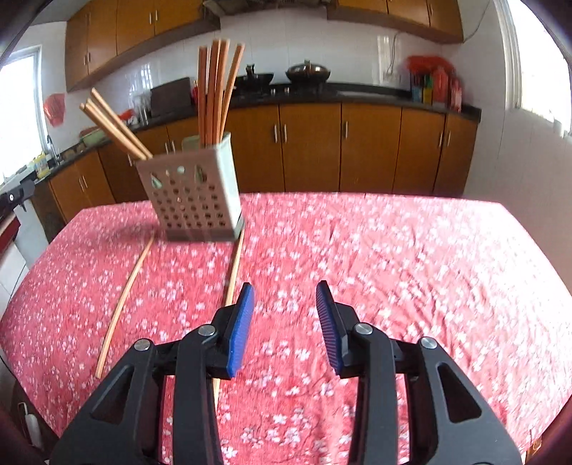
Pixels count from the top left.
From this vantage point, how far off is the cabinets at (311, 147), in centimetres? The camera is 134 centimetres from the cabinets at (311, 147).
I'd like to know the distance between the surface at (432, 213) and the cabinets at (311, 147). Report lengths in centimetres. Estimated: 112 centimetres.
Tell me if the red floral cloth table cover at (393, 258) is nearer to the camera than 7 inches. no
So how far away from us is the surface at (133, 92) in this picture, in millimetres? Around 1472 millimetres.
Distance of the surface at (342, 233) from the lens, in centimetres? Its depth is about 32 centimetres.
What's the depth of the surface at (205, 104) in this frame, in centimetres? I'd estimate 18 centimetres.
